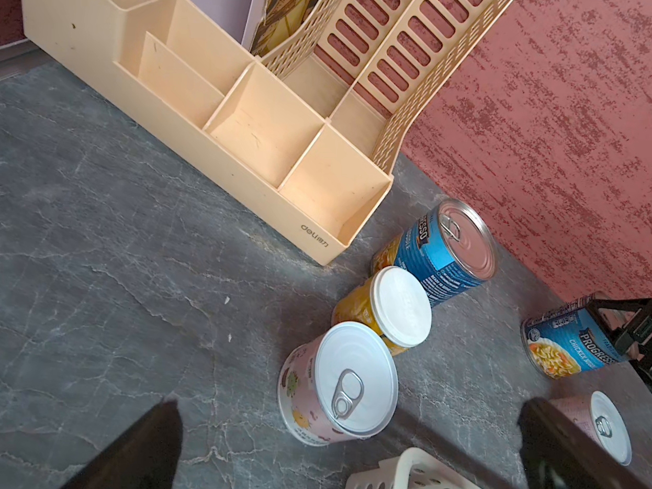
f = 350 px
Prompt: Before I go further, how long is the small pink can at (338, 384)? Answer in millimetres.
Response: 94

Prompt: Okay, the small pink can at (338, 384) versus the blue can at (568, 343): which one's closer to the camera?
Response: small pink can

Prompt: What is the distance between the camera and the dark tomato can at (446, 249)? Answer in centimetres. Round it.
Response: 32

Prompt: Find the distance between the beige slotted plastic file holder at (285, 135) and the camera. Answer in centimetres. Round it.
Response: 35

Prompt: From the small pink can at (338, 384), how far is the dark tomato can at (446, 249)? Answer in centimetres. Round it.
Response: 15

